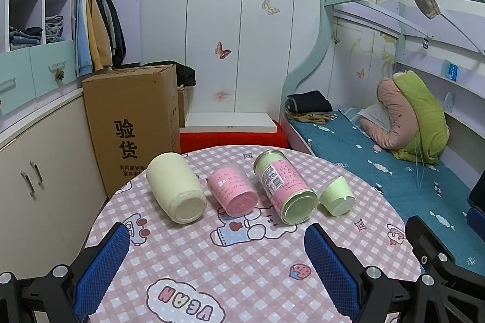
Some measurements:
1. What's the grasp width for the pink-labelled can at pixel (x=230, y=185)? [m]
~0.059 meters
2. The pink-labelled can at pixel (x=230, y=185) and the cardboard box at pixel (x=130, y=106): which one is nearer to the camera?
The pink-labelled can
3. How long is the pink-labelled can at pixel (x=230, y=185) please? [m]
~0.088 meters
